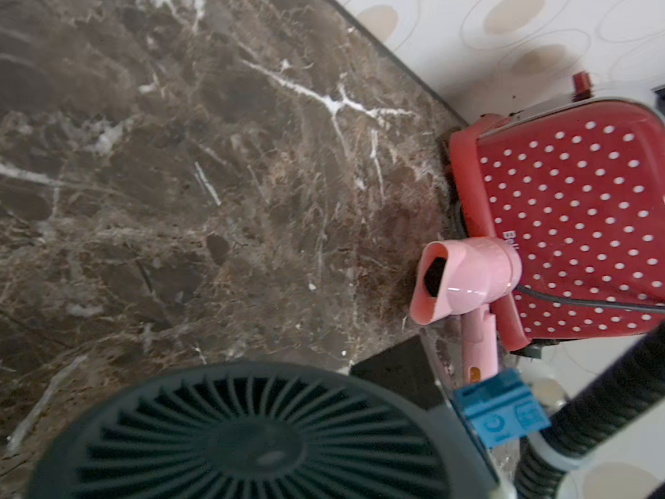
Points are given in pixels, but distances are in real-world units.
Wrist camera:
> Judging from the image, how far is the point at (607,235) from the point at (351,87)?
30.7 centimetres
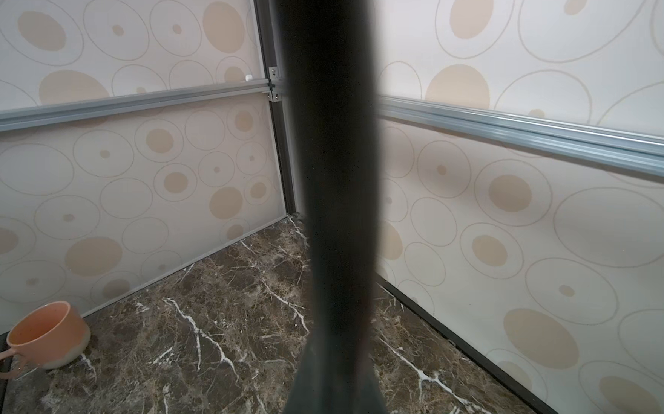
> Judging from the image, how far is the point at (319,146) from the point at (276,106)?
78.6 centimetres
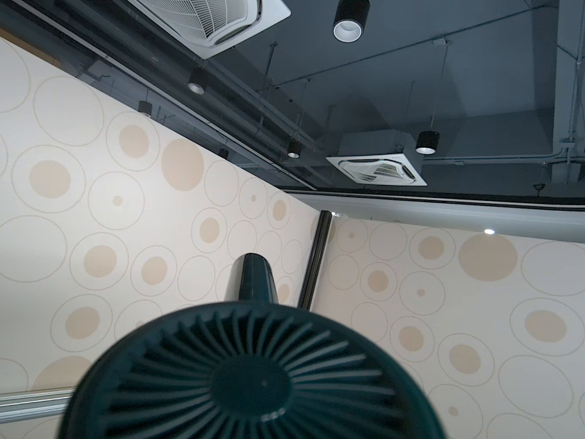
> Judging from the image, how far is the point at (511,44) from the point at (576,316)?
311.2 centimetres
